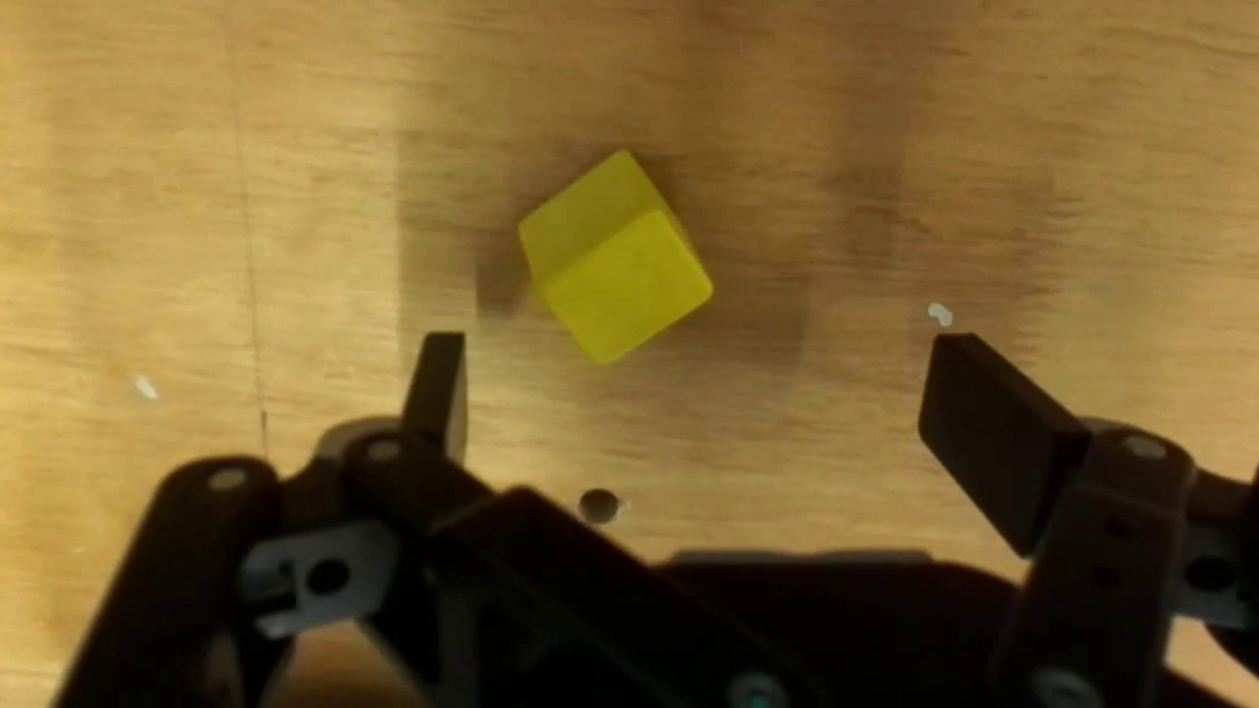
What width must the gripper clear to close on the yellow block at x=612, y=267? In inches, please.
About 1.1 in across.
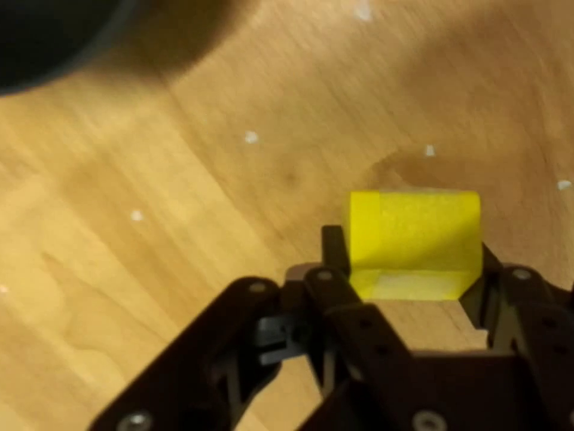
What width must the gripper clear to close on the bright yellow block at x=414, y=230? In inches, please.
About 1.7 in across.
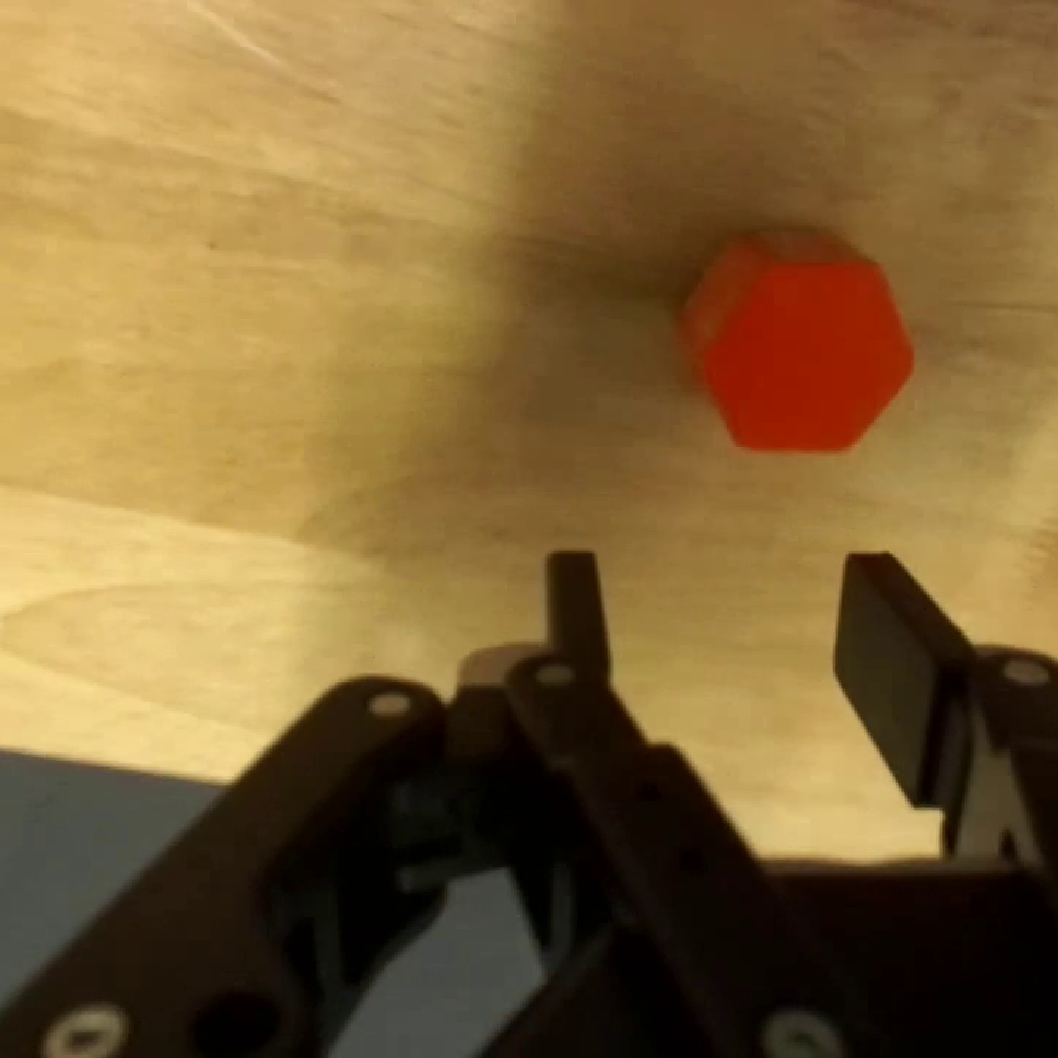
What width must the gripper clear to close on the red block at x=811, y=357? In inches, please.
About 1.4 in across.
